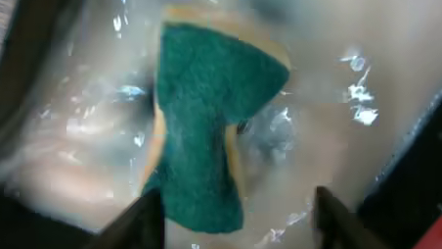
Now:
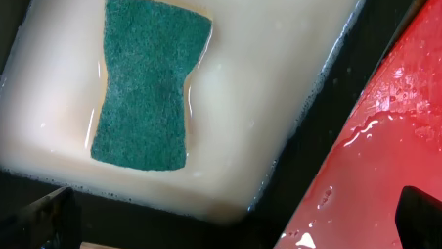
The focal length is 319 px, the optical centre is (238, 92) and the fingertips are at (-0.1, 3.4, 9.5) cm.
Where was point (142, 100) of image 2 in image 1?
[192, 152]
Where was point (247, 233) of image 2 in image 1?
out of view
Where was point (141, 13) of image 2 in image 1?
[205, 50]
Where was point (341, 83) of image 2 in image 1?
out of view
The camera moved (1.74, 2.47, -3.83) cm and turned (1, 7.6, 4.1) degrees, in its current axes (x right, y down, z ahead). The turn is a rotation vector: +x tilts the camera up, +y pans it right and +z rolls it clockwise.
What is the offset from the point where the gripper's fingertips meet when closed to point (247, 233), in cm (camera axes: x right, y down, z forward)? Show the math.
Same point in image 1: out of view, so can't triangulate
Estimated depth ≈ 22.2 cm
Right of the camera = (x − centre x) × depth ÷ focal length = (247 − 238) × 22.2 ÷ 319 = 0.6 cm
Down from the camera = (y − centre y) × depth ÷ focal length = (233 − 92) × 22.2 ÷ 319 = 9.8 cm
Offset = (right, down, depth) − fingertips = (0.6, 9.8, 22.2) − (-0.1, 3.4, 9.5) = (0.7, 6.4, 12.7) cm
Between the fingers? no
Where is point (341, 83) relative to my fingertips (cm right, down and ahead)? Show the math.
Same point in image 1: out of view, so can't triangulate
Estimated depth ≈ 19.9 cm
Right of the camera = (x − centre x) × depth ÷ focal length = (341 − 238) × 19.9 ÷ 319 = 6.4 cm
Down from the camera = (y − centre y) × depth ÷ focal length = (83 − 92) × 19.9 ÷ 319 = -0.6 cm
Offset = (right, down, depth) − fingertips = (6.4, -0.6, 19.9) − (-0.1, 3.4, 9.5) = (6.5, -4.0, 10.4) cm
Between the fingers? no
